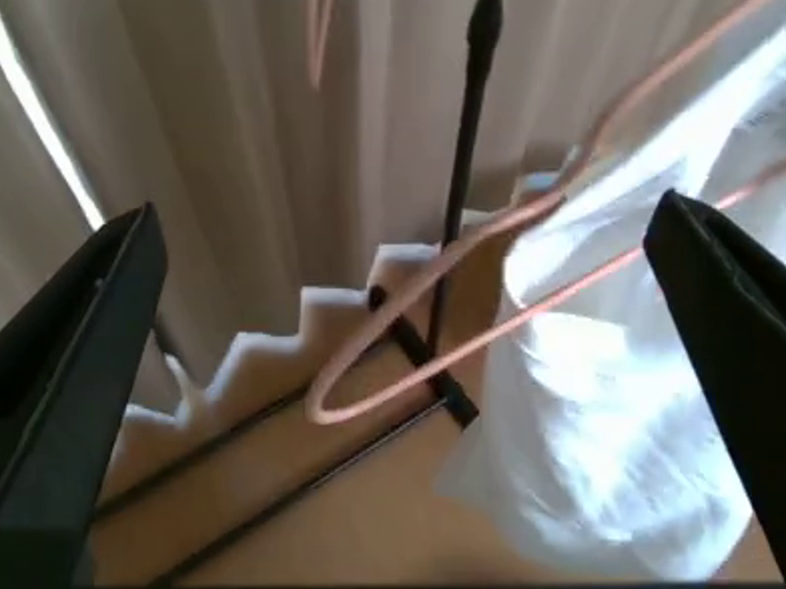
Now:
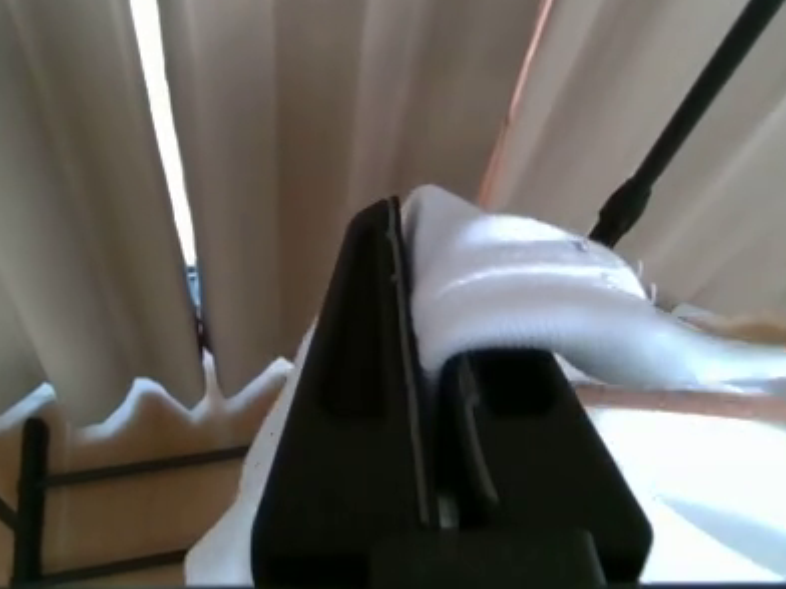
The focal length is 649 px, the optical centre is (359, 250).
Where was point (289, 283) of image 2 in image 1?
[220, 250]
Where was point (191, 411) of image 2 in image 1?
[175, 417]
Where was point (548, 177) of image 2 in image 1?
[415, 57]
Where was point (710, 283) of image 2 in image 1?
[591, 116]
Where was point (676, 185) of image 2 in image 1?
[527, 26]
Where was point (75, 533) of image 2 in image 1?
[110, 570]
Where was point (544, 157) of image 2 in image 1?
[404, 39]
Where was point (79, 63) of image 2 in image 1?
out of view
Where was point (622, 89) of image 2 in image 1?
out of view
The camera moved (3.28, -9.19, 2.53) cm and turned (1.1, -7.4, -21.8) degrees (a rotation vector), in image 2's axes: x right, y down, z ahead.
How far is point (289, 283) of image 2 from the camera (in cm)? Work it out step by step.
In image 1: (220, 250)
Lens distortion: small
Without the rotation = (220, 250) rotated by (-1.1, 7.4, 21.8) degrees = (311, 227)
Disparity in y = 227 - 283 = -56 px
Pixels from centre = 227 - 250 = -23 px
Depth = (focal length · move down - pixels from centre · move ahead) / disparity = (649 · (-9.19) - (-23) · 2.53) / (-56) = (-5964.31 - (-58.19)) / (-56) = -5906.12 / (-56) = 105.5 cm
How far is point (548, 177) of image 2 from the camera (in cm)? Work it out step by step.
In image 1: (415, 57)
Lens distortion: small
Without the rotation = (415, 57) rotated by (-1.1, 7.4, 21.8) degrees = (566, 117)
Disparity in y = 117 - 177 = -60 px
Pixels from centre = 117 - 250 = -133 px
Depth = (focal length · move down - pixels from centre · move ahead) / disparity = (649 · (-9.19) - (-133) · 2.53) / (-60) = (-5964.31 - (-336.49)) / (-60) = -5627.82 / (-60) = 93.8 cm
